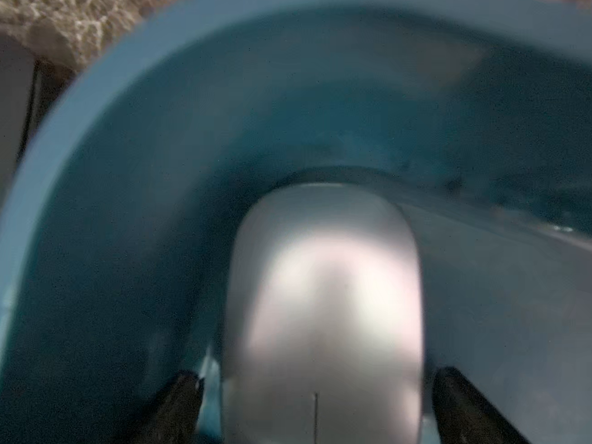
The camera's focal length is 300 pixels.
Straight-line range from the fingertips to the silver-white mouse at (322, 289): 37 mm.
